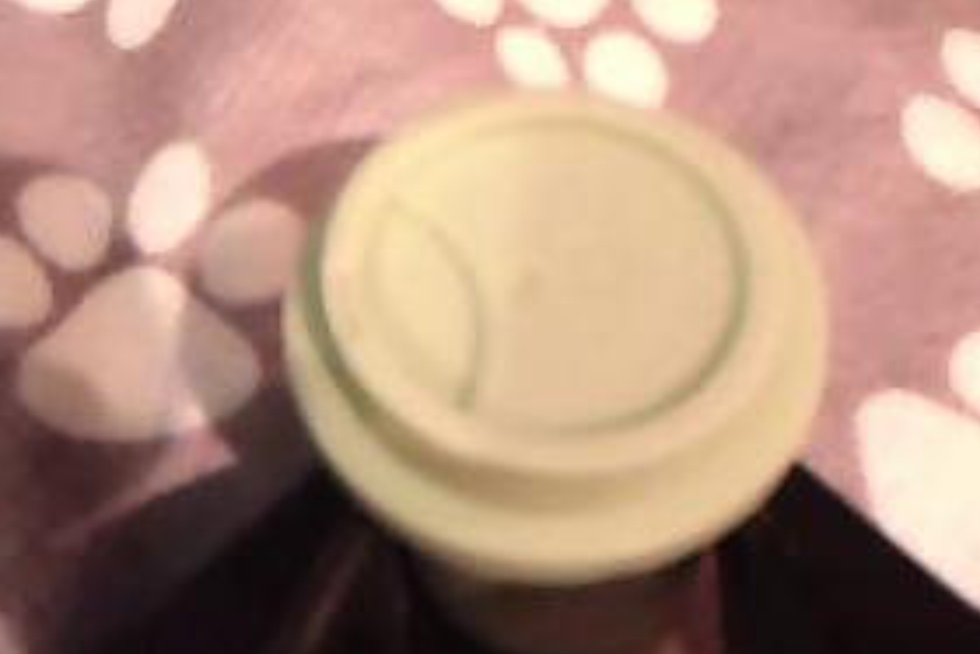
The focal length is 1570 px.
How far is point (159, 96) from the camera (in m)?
0.155
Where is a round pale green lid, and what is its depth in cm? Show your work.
Pixel: (558, 316)
Endpoints: (288, 337), (824, 337)
Size in pixels = 824 − 288 = 536 px
Real size ≈ 3.4 cm
Distance from the camera = focal length × real size / size in pixels = 1570 × 3.4 / 536 = 10.0 cm
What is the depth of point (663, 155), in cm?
10.4
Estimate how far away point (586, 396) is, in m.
0.093
